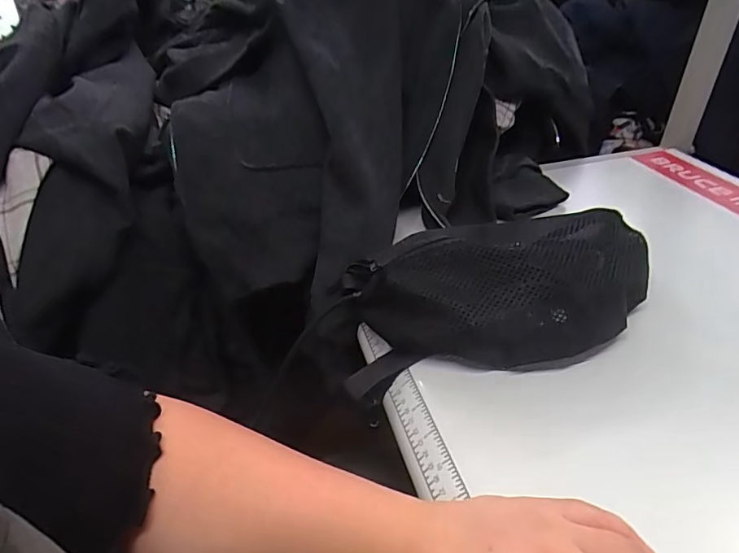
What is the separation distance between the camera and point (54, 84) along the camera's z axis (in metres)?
0.61

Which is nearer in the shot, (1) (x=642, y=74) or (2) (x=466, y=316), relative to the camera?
(2) (x=466, y=316)

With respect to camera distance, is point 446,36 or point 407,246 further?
point 446,36

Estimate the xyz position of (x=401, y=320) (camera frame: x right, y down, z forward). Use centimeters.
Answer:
(2.6, 3.5, 39.3)

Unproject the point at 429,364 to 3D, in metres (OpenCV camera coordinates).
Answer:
(0.049, 0.072, 0.401)

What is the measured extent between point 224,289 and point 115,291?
0.12 metres

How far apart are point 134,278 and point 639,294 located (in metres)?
0.51

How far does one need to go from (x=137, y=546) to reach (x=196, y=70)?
1.632ft

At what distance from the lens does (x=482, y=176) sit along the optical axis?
588 millimetres

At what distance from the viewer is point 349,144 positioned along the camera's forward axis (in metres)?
0.49

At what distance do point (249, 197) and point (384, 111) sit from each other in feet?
0.55

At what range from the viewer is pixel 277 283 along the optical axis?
505mm

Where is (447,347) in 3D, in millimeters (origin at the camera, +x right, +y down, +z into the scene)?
(61, 56, 389)

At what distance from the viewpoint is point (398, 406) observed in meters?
0.39

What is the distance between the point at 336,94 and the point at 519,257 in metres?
0.27

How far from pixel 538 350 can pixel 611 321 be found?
65mm

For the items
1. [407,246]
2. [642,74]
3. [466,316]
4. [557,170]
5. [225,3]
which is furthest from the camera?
[642,74]

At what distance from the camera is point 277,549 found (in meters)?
0.28

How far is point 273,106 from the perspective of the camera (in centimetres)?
51.7

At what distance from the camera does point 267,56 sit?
560 millimetres

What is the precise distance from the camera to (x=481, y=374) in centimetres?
39.3

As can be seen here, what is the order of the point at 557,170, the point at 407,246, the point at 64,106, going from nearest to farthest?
the point at 407,246 → the point at 64,106 → the point at 557,170

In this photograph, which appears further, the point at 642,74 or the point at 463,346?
the point at 642,74
